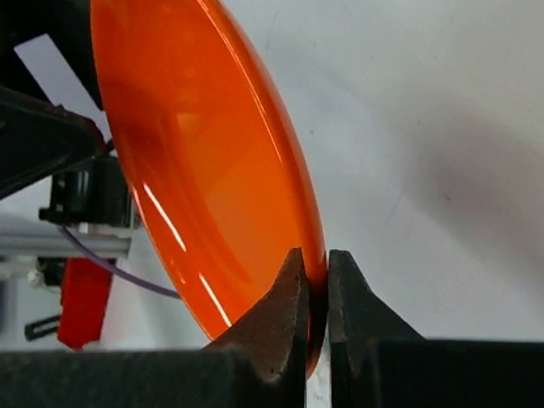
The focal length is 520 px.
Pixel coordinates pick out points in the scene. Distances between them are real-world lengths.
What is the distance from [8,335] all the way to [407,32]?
2.973m

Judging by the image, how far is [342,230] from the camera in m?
0.380

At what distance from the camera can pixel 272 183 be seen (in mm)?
169

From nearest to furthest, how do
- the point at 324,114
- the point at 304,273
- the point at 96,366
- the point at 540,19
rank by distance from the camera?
the point at 96,366 < the point at 304,273 < the point at 540,19 < the point at 324,114

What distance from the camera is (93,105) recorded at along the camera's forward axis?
804mm

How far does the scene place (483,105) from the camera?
27.0cm

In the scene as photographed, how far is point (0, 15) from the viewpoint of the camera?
26.8cm

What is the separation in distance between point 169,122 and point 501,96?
0.171 metres

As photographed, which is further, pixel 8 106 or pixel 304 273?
pixel 8 106

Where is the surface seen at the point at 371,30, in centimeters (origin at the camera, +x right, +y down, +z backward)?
(7.2, -12.6, -36.4)

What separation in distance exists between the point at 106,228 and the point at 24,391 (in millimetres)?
531

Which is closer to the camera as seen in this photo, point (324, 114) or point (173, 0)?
point (173, 0)

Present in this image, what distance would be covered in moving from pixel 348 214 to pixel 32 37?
8.95 inches

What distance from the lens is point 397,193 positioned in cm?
32.8

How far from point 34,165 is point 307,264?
12.9 cm

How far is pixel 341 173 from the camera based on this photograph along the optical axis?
1.268 feet

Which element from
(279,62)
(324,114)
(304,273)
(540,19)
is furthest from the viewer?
(279,62)

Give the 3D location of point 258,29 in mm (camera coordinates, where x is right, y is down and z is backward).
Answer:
(-13, -184, -539)

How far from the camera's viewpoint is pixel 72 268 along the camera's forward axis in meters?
1.021

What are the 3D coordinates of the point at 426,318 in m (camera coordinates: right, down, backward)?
(0.091, 0.067, -0.299)

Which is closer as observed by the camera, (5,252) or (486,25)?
(486,25)

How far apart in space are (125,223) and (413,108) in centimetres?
34.0

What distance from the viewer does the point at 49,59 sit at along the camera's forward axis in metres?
0.749
